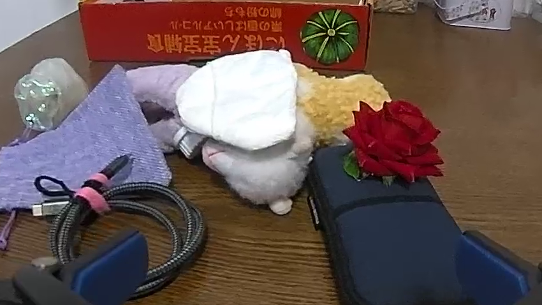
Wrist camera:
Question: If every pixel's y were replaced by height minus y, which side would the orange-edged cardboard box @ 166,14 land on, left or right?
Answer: Left.

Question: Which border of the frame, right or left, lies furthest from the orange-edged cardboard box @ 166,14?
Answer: Right.

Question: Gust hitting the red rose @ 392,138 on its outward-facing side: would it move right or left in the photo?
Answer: Left.

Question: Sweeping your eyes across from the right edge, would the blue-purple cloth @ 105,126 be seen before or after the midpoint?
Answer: After.

